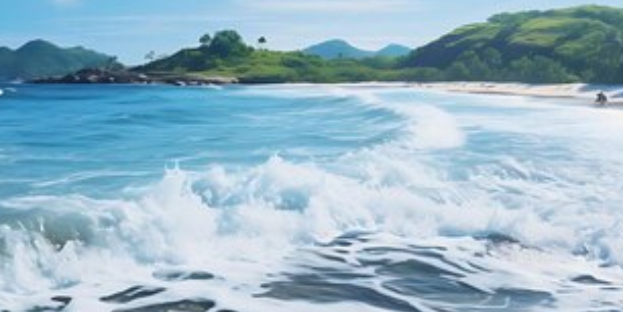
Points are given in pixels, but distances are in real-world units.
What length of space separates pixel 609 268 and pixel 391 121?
2064 cm

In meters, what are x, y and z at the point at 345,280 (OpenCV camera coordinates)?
(0.37, 1.40, 7.14)

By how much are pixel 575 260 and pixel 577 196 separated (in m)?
3.27

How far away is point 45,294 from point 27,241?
52.8 inches

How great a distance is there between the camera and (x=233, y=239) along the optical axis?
8.67 m

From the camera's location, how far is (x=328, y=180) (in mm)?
11625

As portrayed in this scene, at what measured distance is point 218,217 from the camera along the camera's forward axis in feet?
30.2

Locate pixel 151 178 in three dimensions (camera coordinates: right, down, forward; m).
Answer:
(-3.17, 0.45, 12.42)

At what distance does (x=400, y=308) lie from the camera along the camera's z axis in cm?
633

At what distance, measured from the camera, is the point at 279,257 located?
8.14m

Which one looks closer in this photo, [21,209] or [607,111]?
[21,209]

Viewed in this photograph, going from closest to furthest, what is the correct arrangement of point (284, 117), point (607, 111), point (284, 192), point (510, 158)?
1. point (284, 192)
2. point (510, 158)
3. point (284, 117)
4. point (607, 111)

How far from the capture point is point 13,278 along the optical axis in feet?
22.4

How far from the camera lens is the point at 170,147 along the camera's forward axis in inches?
726

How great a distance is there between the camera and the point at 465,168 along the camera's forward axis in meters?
14.0

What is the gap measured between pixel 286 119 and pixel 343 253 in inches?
920

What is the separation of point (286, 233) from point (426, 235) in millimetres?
2042

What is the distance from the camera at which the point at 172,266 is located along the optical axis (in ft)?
25.2

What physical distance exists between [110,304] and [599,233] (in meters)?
6.37

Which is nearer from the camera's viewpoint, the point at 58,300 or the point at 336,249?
the point at 58,300

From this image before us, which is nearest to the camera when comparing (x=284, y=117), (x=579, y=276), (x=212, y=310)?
(x=212, y=310)

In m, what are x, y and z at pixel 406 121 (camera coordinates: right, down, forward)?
(3.98, -1.45, 27.33)

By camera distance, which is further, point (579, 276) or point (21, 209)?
point (21, 209)
